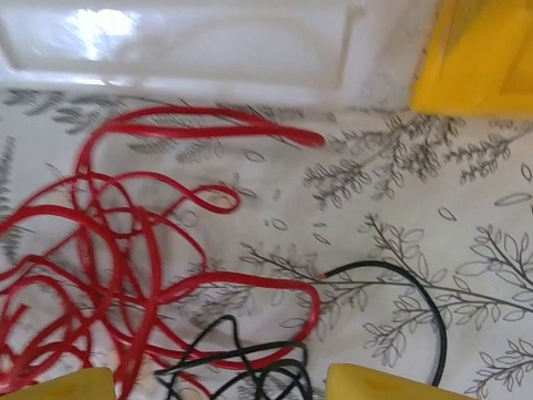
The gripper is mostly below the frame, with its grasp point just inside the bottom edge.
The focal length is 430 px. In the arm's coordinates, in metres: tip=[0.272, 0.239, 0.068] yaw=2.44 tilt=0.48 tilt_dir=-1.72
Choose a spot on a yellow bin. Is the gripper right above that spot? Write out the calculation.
Yellow bin: pixel (511, 44)
Spot straight below the gripper: (260, 322)
Gap right in the picture ≈ 0.057 m
Gap up in the picture ≈ 0.069 m
Picture right, in the arm's axes = (cos(yaw), sin(yaw)) = (cos(2.44), sin(2.44)) = (-0.764, 0.645)
Picture up, in the arm's axes = (-sin(yaw), cos(yaw)) = (-0.645, -0.764)
Move = gap right × picture right + gap up × picture up = 0.057 × (-0.764, 0.645) + 0.069 × (-0.645, -0.764) = (-0.088, -0.016) m
New position = tip + move = (0.272, 0.239) + (-0.088, -0.016) = (0.184, 0.223) m
Length of the move = √((-0.088)² + (-0.016)²) = 0.089 m
Lined up (within 0.02 m)? 0.089 ≥ 0.02, so no
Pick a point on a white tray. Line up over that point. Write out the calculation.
White tray: pixel (167, 33)
Spot straight below the gripper: (260, 322)
Gap right in the picture ≈ -0.015 m
Gap up in the picture ≈ 0.081 m
Picture right, in the arm's axes = (cos(yaw), sin(yaw)) = (cos(2.44), sin(2.44)) = (-0.764, 0.645)
Picture up, in the arm's axes = (-sin(yaw), cos(yaw)) = (-0.645, -0.764)
Move = gap right × picture right + gap up × picture up = -0.015 × (-0.764, 0.645) + 0.081 × (-0.645, -0.764) = (-0.041, -0.072) m
New position = tip + move = (0.272, 0.239) + (-0.041, -0.072) = (0.231, 0.167) m
Length of the move = √((-0.041)² + (-0.072)²) = 0.083 m
Lined up before moving (within 0.02 m)? 0.083 ≥ 0.02, so no
